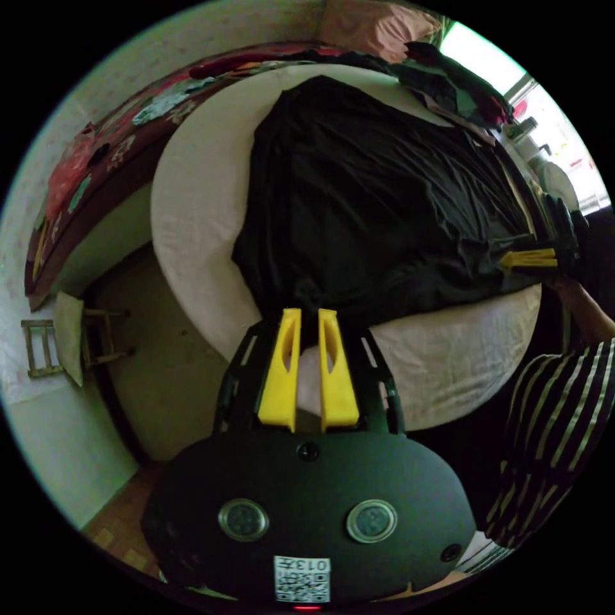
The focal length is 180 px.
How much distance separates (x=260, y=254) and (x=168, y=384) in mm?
1226

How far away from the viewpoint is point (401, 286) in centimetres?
19.0

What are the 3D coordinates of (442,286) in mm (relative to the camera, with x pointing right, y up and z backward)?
(172, 33, -197)

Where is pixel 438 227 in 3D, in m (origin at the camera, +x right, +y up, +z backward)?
(0.175, 0.116, -0.193)

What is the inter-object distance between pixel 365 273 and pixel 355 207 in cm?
8.2

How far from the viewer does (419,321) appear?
0.645 ft

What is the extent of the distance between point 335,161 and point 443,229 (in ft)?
0.565

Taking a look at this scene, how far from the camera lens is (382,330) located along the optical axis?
0.637 ft

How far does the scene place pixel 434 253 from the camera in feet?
0.640

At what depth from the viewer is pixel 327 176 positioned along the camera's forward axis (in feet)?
0.609

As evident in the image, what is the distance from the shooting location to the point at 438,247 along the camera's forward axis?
0.196 meters

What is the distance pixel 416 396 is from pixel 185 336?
44.35 inches

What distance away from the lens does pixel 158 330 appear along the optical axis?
2.888 ft

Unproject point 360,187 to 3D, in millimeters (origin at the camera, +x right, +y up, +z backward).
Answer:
(62, 153, -186)

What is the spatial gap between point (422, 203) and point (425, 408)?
278mm

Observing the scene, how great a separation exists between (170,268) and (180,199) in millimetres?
100

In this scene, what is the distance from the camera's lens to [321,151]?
0.605ft

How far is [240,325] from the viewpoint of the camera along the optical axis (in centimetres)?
17.9
